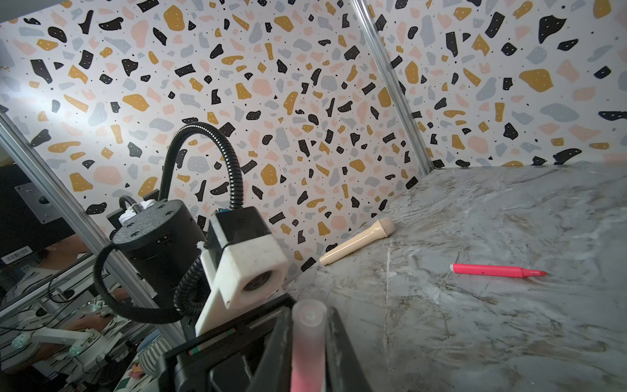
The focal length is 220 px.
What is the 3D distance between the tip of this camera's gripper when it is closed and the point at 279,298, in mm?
100

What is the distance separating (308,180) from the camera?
29.95 inches

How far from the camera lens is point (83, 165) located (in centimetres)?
58.6

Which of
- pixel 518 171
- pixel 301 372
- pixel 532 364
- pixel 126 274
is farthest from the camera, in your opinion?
pixel 126 274

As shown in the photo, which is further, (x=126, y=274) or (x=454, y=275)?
(x=126, y=274)

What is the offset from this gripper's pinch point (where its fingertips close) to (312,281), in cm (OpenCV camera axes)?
(0.9, 18.1, 53.3)

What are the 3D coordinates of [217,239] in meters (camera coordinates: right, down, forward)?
(-0.051, 0.023, 0.123)

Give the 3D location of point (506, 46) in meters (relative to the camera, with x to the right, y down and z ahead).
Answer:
(0.442, -0.309, 0.489)

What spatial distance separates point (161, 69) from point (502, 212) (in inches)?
36.39

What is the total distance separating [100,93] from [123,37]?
0.158m

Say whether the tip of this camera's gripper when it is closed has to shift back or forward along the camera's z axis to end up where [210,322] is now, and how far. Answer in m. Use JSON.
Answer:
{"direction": "forward", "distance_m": 0.050}

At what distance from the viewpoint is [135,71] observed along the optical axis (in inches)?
24.10

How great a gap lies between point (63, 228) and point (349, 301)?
33.32 inches

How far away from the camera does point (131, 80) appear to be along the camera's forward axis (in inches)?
24.01

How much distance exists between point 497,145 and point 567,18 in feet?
0.913

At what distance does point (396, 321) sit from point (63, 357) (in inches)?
57.06

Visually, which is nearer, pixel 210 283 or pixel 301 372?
pixel 301 372

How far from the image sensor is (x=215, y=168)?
681 millimetres

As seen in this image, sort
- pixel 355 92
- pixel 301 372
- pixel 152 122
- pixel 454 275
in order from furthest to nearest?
pixel 355 92, pixel 152 122, pixel 454 275, pixel 301 372

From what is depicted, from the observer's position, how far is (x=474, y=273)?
37.5 centimetres

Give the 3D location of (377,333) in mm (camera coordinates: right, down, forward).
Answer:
(121, 226, 385)

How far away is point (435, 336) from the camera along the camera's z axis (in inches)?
13.00

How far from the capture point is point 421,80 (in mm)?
706

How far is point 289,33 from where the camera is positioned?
71.1 centimetres

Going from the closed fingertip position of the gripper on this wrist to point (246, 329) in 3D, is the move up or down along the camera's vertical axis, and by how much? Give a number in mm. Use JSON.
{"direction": "down", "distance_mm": 37}

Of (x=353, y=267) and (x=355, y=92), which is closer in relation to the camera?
(x=353, y=267)

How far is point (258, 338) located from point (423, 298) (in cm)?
35.3
